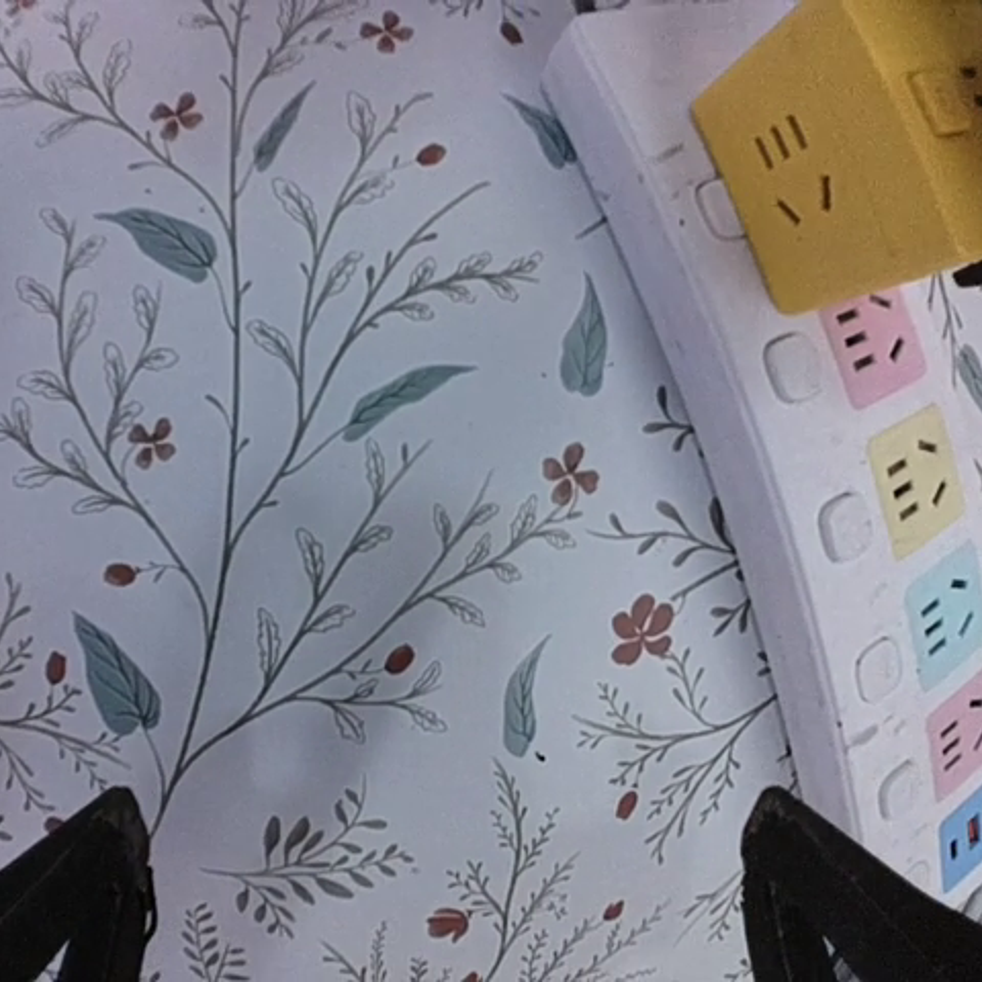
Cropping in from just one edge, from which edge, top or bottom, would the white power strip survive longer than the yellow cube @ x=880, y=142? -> Top
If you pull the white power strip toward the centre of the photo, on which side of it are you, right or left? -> Left
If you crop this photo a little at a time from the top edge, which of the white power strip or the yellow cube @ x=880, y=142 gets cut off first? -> The yellow cube
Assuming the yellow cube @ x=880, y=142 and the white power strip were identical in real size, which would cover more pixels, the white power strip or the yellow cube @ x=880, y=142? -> The yellow cube
